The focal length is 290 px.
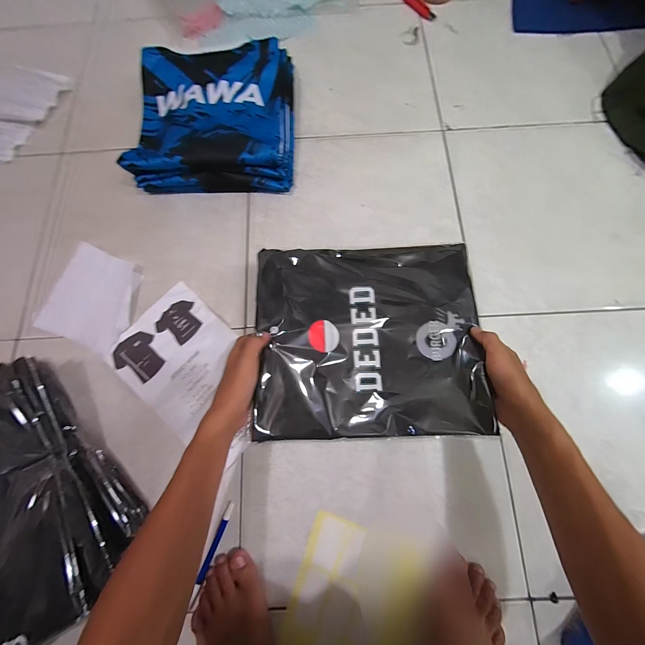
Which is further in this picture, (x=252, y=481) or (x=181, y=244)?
(x=181, y=244)

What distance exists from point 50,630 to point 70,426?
23.2 centimetres

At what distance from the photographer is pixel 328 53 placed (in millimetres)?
664

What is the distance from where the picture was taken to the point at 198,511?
0.30m

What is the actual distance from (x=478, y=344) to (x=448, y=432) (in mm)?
125

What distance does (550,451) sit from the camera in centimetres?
30.4

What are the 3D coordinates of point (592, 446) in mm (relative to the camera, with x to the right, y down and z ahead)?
(418, 192, 442)

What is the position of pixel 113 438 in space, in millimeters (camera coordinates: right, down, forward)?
(-331, 183, 451)

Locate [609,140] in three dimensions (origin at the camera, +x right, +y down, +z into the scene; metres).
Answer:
(0.571, -0.361, 0.568)

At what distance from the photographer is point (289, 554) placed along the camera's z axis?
41.1cm

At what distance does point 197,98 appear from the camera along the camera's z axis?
1.845ft

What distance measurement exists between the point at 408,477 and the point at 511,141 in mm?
654

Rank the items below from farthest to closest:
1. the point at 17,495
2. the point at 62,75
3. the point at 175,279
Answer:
the point at 62,75
the point at 175,279
the point at 17,495

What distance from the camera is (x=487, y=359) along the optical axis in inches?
14.43

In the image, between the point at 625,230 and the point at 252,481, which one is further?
the point at 625,230

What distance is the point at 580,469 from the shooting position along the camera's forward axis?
0.29 metres

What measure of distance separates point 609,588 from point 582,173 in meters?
0.65

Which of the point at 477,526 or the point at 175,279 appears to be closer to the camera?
the point at 477,526

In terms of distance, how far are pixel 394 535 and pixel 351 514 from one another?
0.06 metres

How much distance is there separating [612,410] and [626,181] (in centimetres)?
43.7

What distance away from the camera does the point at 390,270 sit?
44.3 centimetres

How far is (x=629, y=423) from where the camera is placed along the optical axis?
1.469ft

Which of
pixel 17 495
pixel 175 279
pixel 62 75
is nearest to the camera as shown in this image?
pixel 17 495
